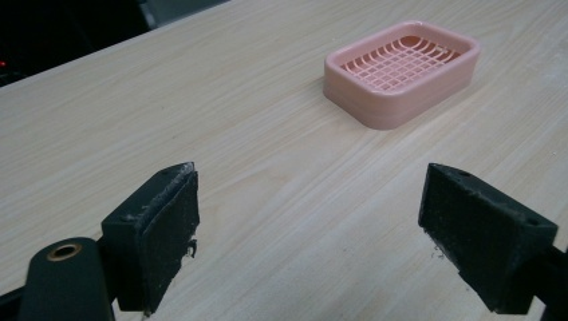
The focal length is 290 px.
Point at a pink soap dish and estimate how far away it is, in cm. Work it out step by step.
Position in the image: (397, 71)
Opposite edges: (337, 103), (470, 37)
Span in pixels = sqrt((470 - 337)^2 + (103 - 37)^2) = 148 px
Actual span: about 13.0 cm
Distance = focal length * actual span / span in pixels = 290 * 13.0 / 148 = 25.5 cm
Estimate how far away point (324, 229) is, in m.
0.187
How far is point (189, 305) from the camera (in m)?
0.165
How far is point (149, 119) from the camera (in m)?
0.283
